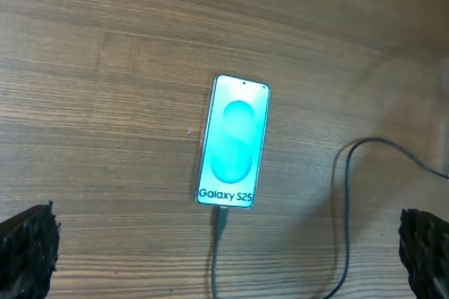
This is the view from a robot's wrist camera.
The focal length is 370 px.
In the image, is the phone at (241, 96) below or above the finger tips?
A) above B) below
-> A)
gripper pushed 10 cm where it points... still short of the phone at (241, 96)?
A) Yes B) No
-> A)
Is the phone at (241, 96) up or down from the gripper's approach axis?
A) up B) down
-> B)
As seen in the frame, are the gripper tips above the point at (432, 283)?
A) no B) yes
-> B)
